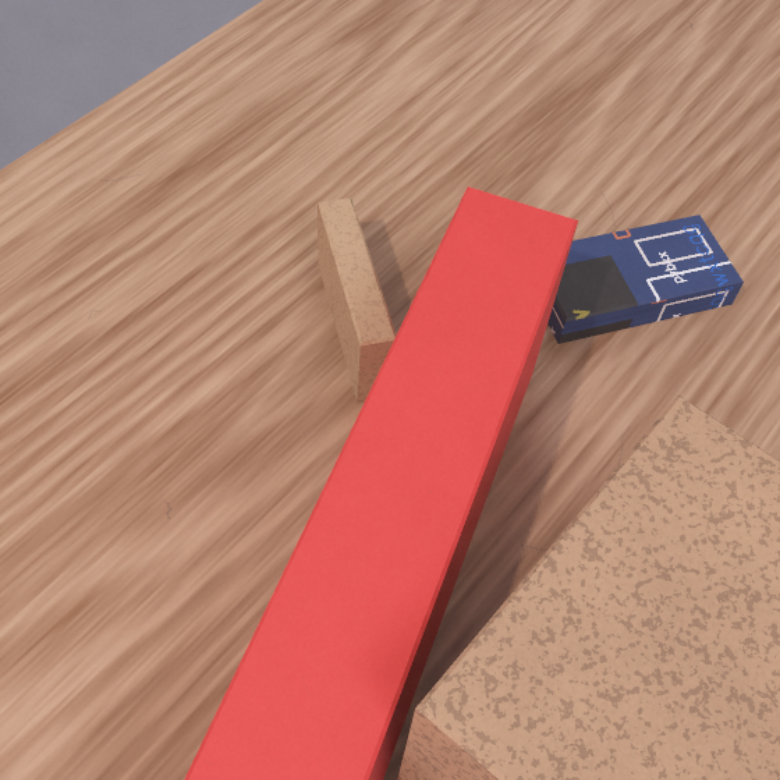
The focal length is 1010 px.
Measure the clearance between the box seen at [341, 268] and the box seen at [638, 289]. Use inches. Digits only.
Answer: 2.1
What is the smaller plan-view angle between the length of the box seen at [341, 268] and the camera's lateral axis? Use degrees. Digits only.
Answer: 76
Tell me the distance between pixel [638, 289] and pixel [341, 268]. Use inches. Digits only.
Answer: 3.7
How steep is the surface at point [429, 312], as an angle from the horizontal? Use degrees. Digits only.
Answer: 0
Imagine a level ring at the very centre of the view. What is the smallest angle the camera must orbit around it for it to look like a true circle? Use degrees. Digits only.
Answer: 34
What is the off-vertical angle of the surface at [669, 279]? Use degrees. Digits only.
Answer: 90
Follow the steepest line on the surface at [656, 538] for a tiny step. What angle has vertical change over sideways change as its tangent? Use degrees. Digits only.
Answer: 0
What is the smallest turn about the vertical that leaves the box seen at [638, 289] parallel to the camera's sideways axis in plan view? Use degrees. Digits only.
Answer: 18
